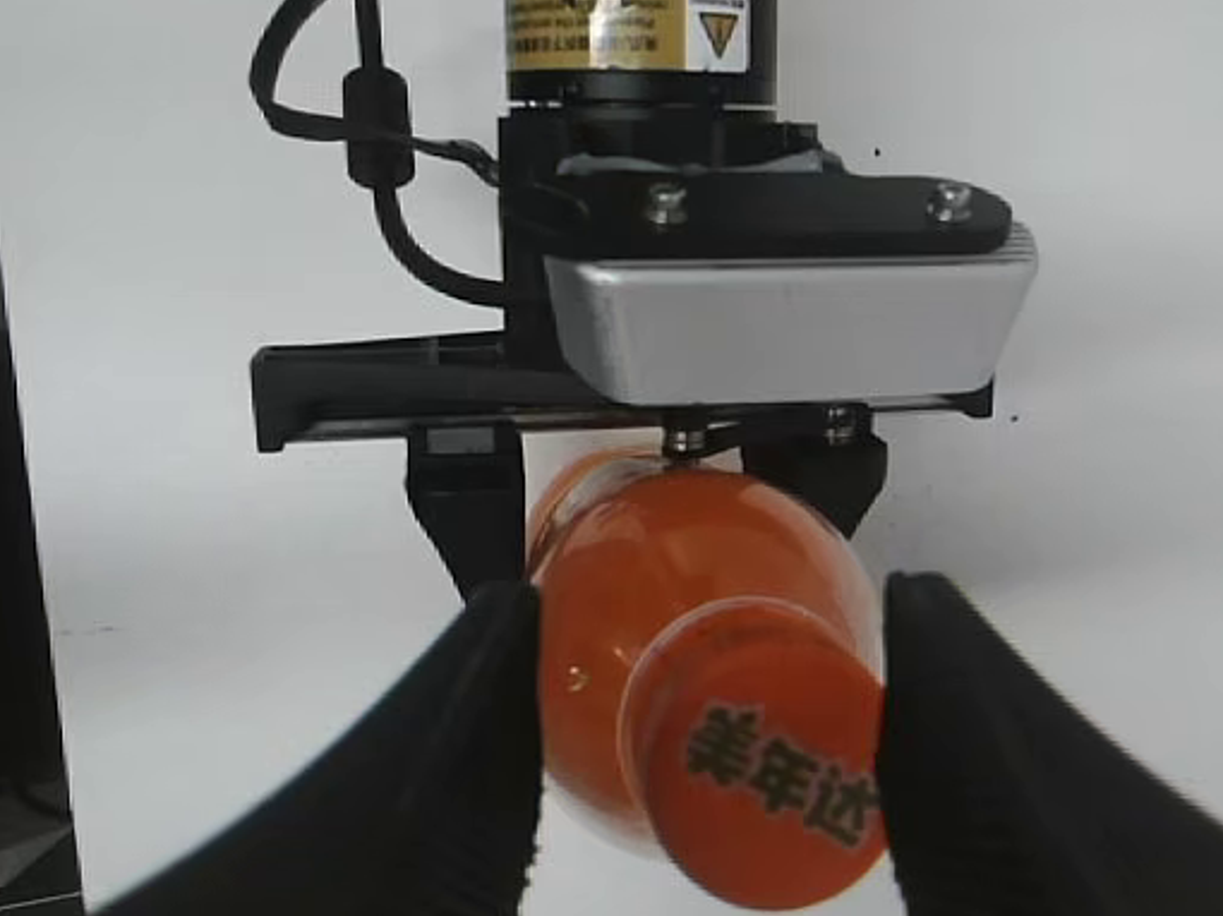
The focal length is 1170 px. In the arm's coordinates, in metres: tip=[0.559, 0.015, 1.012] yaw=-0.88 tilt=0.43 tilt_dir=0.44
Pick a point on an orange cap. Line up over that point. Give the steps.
Orange cap: at (751, 710)
Spot straight below the gripper: (715, 661)
Offset right in the picture ~ 0.003 m
Offset up in the picture ~ -0.005 m
Picture right, in the arm's axes = (cos(yaw), sin(yaw)) = (cos(-0.88), sin(-0.88)) = (0.637, -0.771)
Picture up, in the arm's axes = (-sin(yaw), cos(yaw)) = (0.771, 0.637)
Move = offset right * picture right + offset up * picture up = 0.003 * (0.637, -0.771) + (-0.005) * (0.771, 0.637) = (-0.002, -0.005) m
Goal = tip + move = (0.559, 0.015) + (-0.002, -0.005) = (0.557, 0.010) m
Distance to move = sqrt((-0.002)**2 + (-0.005)**2) = 0.005 m
Already lined up (within 0.02 m)? 0.005 < 0.02, so yes
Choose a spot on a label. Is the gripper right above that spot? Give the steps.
Label: at (564, 27)
Spot straight below the gripper: (715, 661)
Offset right in the picture ~ -0.016 m
Offset up in the picture ~ 0.099 m
Picture right, in the arm's axes = (cos(yaw), sin(yaw)) = (cos(-0.88), sin(-0.88)) = (0.637, -0.771)
Picture up, in the arm's axes = (-sin(yaw), cos(yaw)) = (0.771, 0.637)
Move = offset right * picture right + offset up * picture up = -0.016 * (0.637, -0.771) + 0.099 * (0.771, 0.637) = (0.066, 0.075) m
Goal = tip + move = (0.559, 0.015) + (0.066, 0.075) = (0.625, 0.090) m
Distance to move = sqrt(0.066**2 + 0.075**2) = 0.100 m
Lined up (within 0.02 m)? 0.100 >= 0.02, so no
